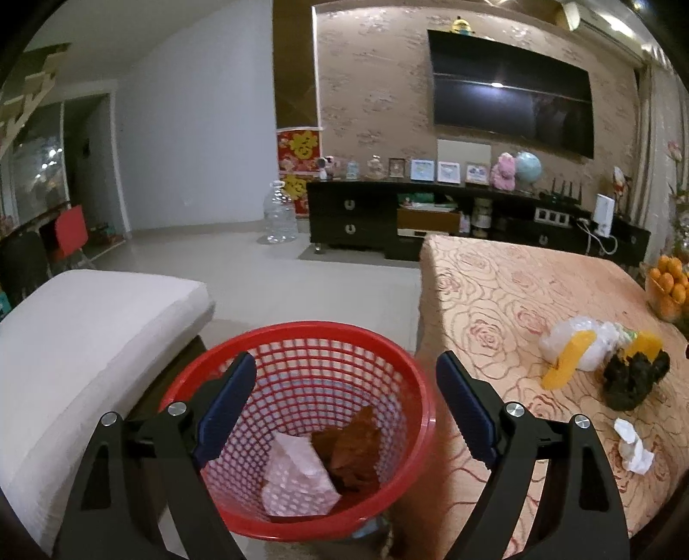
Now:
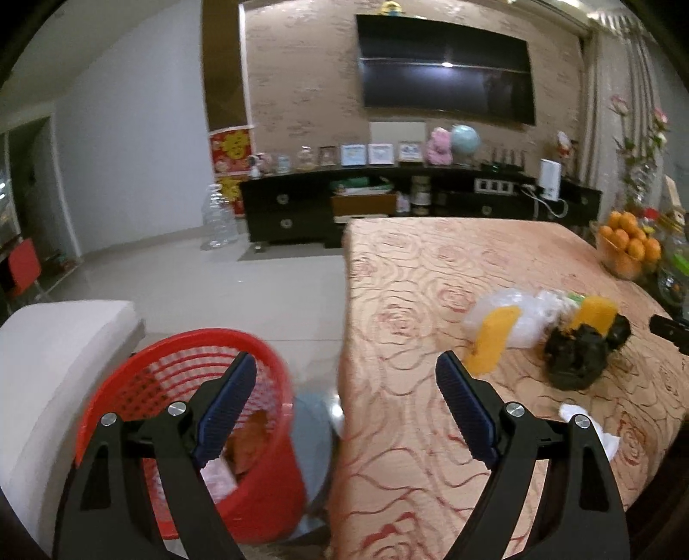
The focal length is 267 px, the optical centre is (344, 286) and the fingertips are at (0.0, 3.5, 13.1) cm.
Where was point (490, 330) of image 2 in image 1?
[571, 351]
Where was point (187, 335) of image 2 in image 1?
[293, 326]
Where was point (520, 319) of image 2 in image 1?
[592, 344]
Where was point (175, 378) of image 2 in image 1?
[271, 367]
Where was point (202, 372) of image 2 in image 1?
[302, 364]
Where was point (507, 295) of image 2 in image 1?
[582, 322]
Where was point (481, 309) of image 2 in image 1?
[561, 331]
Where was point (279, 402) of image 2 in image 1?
[414, 405]
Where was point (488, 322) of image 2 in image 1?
[571, 343]
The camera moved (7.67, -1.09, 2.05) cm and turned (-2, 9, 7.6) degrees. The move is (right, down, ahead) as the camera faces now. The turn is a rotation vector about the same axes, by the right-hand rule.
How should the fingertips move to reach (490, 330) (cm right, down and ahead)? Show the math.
Same point in image 1: (571, 351)
Lens distortion: too large to triangulate
Estimated depth ~ 19.6 cm
Right of the camera ~ 12.1 cm
Down from the camera ~ 3.7 cm
From the fingertips = (right, down, depth) - fingertips = (12.1, 3.7, 19.6) - (0.0, 3.5, 13.1) = (12.1, 0.2, 6.5) cm
Between the fingers? no
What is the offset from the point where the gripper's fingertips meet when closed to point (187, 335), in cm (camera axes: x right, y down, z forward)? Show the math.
Same point in image 1: (293, 326)
Lens distortion: too large to triangulate
Estimated depth ~ 23.6 cm
Right of the camera ~ -16.2 cm
Down from the camera ~ 5.0 cm
From the fingertips = (right, down, depth) - fingertips = (-16.2, 5.0, 23.6) - (0.0, 3.5, 13.1) = (-16.2, 1.5, 10.5) cm
Between the fingers? no
